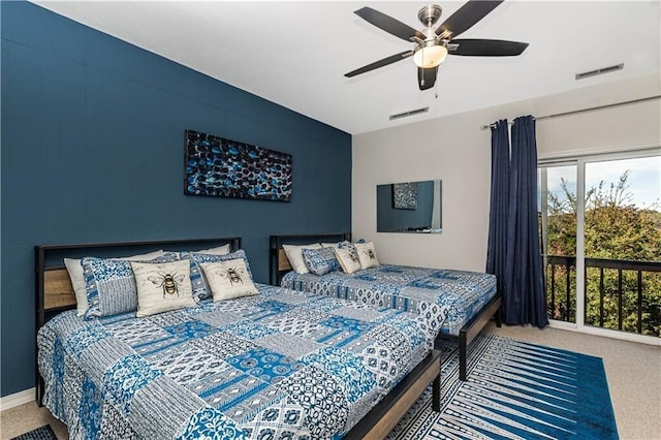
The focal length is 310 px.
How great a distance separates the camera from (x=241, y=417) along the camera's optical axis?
1049 mm

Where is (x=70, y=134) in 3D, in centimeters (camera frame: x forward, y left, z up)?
(235, 196, 64)

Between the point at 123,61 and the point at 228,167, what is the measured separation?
49.4 inches

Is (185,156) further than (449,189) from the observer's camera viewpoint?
No

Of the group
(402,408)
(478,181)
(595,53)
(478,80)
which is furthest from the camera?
(478,181)

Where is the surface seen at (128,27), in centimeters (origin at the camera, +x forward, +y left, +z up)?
(245, 159, 151)

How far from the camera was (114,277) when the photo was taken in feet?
7.13

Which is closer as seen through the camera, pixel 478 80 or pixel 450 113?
pixel 478 80

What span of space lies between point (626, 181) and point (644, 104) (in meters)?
0.79

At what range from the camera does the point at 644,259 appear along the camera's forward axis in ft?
11.0

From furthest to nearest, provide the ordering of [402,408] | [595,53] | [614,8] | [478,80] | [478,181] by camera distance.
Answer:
[478,181] > [478,80] > [595,53] > [614,8] > [402,408]

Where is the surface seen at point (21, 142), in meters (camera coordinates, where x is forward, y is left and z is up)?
(2.13, 2.12, 0.53)

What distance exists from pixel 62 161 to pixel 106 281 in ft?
3.23

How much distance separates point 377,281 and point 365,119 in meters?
2.45

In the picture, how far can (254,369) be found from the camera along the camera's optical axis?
54.6 inches

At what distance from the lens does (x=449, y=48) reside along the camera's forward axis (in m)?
2.00

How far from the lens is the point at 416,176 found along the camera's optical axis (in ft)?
15.4

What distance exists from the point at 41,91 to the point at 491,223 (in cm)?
453

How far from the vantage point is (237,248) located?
3455 millimetres

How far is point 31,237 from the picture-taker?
2182 millimetres

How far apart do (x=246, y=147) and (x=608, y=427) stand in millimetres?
3783

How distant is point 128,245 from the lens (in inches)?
104

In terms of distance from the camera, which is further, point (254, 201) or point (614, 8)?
point (254, 201)
